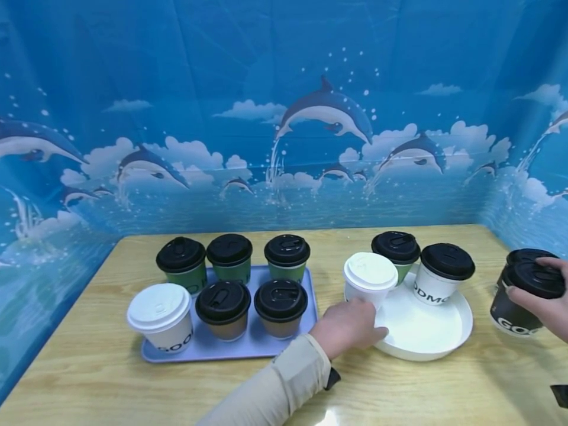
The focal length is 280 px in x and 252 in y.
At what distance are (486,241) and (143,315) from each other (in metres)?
0.815

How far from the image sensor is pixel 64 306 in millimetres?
584

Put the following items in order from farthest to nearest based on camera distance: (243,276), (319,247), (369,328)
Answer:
(319,247) → (243,276) → (369,328)

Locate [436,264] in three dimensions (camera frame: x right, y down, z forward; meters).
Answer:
(0.263, 0.098, 0.479)

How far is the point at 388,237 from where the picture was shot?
0.531 meters

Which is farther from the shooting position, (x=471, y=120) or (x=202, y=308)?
(x=471, y=120)

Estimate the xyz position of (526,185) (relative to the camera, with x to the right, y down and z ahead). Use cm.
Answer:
(53.0, -6.7, 60.3)

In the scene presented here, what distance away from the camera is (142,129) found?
0.570 m

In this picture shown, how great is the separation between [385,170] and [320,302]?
1.156 feet

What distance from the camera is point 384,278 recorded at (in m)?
0.458

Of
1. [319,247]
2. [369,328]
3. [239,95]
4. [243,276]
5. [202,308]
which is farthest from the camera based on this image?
[319,247]

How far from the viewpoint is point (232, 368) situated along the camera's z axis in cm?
46.1

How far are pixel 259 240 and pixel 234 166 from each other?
23.3 cm

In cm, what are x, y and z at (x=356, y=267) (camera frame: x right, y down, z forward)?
(12.3, 10.3, 47.4)

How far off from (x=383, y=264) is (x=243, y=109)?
0.402 meters

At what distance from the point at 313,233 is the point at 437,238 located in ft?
1.056

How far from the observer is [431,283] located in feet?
1.632

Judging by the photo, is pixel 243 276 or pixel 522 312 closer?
pixel 522 312

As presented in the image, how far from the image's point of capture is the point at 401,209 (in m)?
0.723

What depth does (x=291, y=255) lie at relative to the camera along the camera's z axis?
520mm

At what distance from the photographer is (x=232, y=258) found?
1.738ft

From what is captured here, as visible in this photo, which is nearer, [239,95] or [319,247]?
[239,95]

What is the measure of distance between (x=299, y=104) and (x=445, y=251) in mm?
398
